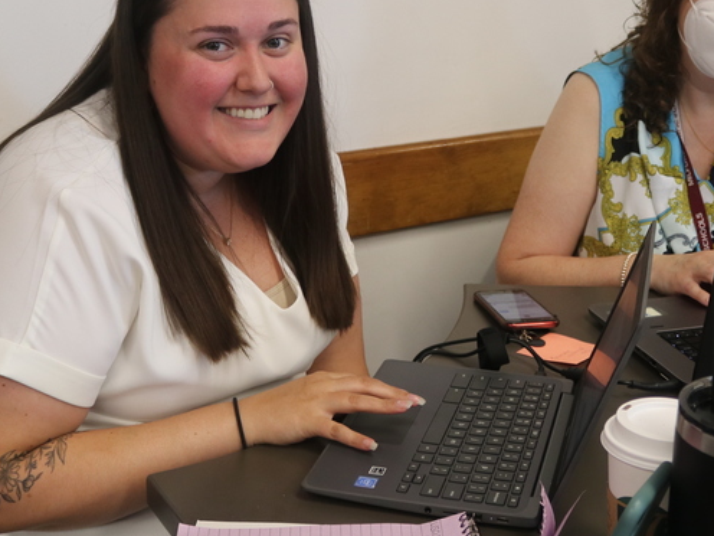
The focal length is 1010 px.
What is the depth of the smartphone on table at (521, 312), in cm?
144.9
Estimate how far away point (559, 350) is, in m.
1.330
